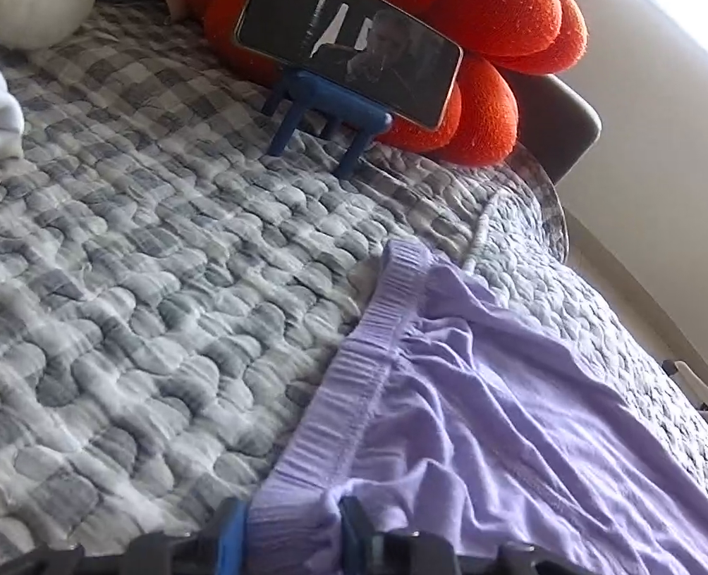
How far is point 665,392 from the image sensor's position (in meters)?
0.426

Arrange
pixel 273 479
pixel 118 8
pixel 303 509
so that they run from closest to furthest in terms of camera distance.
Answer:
1. pixel 303 509
2. pixel 273 479
3. pixel 118 8

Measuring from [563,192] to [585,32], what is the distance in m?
1.713

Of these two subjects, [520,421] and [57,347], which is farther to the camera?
[520,421]

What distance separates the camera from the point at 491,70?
20.05 inches

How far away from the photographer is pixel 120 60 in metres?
0.315

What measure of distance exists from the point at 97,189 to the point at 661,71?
215.7 cm

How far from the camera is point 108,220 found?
0.752 feet

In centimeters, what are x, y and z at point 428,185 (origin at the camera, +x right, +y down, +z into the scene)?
(6.3, -8.7, 43.7)

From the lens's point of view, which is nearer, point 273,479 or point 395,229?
point 273,479

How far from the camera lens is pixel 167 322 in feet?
0.666

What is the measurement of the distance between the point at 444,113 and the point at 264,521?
366 mm

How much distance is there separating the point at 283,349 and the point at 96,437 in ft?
0.301

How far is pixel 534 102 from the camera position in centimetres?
64.1

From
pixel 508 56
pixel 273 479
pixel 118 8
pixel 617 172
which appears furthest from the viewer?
pixel 617 172

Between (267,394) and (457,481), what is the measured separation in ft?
0.264

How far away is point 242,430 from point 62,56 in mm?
297

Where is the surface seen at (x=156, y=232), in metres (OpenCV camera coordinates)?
(-0.092, -0.028, 0.237)

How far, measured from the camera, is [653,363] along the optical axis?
45.5 centimetres

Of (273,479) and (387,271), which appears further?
(387,271)

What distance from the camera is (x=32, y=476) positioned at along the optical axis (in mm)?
130

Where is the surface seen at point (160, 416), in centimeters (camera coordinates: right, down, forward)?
(-6.7, 4.4, 17.0)

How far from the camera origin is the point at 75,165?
9.79 inches
